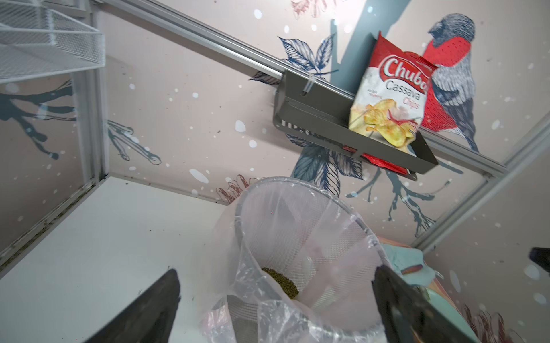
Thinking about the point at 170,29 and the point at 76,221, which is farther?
the point at 76,221

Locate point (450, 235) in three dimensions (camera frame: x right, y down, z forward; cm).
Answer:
(69.3, 25.0, 75.5)

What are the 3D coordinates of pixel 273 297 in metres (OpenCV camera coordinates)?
(0.000, 0.109, 0.173)

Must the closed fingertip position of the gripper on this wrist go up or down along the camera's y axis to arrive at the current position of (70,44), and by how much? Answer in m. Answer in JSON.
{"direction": "up", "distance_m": 0.242}

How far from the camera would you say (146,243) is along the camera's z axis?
44.0 cm

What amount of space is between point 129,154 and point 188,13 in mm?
392

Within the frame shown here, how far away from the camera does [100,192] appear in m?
0.494

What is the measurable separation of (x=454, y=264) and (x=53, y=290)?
1.127 metres

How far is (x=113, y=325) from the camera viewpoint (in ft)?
0.213

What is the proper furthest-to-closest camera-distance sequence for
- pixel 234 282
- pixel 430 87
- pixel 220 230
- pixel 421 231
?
pixel 421 231 → pixel 430 87 → pixel 220 230 → pixel 234 282

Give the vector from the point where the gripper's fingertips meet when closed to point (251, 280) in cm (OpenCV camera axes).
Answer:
(-2.1, 4.7, 8.4)

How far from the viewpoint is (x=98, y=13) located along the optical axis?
39.7cm

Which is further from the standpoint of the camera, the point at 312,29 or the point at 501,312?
the point at 501,312

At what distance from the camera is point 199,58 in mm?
459

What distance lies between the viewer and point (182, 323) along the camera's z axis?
35.6 centimetres

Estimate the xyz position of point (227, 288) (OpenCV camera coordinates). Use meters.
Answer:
(-0.044, 0.108, 0.184)

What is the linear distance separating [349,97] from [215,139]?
37.3 cm

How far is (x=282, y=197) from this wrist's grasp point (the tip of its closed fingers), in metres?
0.271

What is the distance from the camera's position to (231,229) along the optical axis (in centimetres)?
22.2

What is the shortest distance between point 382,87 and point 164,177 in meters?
0.645

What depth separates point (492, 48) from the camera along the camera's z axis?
491 millimetres

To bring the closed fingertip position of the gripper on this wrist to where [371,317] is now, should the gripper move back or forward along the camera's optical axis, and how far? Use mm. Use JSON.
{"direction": "forward", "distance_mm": 115}

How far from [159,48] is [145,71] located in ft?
0.213

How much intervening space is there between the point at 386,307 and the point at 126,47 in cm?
60.4

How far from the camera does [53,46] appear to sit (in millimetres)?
301

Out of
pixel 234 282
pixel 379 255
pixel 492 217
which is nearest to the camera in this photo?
pixel 234 282

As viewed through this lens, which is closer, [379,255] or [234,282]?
[234,282]
